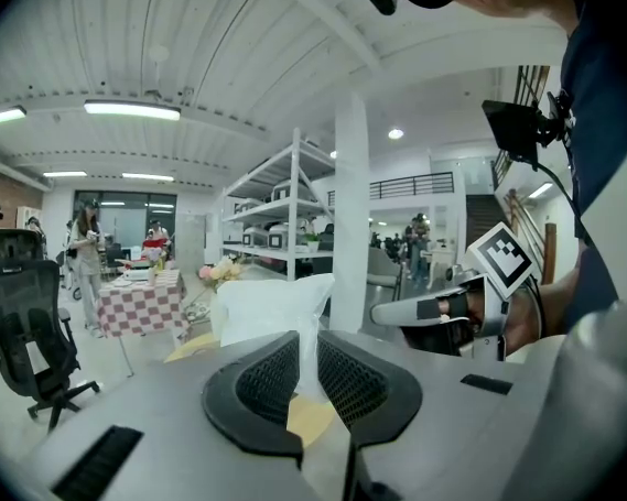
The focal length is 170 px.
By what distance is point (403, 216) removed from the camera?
6.231 m

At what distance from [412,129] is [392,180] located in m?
2.289

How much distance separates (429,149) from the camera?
16.753 feet

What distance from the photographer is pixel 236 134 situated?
2.060 meters

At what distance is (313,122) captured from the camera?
2157 mm

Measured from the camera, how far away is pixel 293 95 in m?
1.594

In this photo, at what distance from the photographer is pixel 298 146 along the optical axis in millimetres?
1147

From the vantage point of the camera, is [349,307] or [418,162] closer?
[349,307]

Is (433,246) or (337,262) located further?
(433,246)

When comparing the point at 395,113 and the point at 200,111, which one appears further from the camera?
the point at 395,113

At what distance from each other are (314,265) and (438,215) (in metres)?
5.872

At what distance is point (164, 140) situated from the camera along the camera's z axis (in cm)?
201.4

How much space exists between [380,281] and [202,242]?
16.333 ft

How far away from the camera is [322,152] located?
1346 mm

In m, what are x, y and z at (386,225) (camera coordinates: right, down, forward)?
(3.036, -1.054, 6.653)

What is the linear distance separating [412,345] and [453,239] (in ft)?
11.494

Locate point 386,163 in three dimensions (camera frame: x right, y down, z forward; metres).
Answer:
(3.080, -3.648, 6.283)

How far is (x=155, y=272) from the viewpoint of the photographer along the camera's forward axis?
127.5 cm

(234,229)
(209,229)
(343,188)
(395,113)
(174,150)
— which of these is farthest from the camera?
(234,229)

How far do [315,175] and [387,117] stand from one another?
163.25 inches

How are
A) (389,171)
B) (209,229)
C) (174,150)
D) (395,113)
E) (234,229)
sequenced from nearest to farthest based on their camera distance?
(174,150) → (395,113) → (209,229) → (234,229) → (389,171)

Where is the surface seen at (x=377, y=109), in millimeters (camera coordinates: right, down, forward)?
(1729, -3718, 3498)

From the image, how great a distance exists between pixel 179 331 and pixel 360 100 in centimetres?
270.0
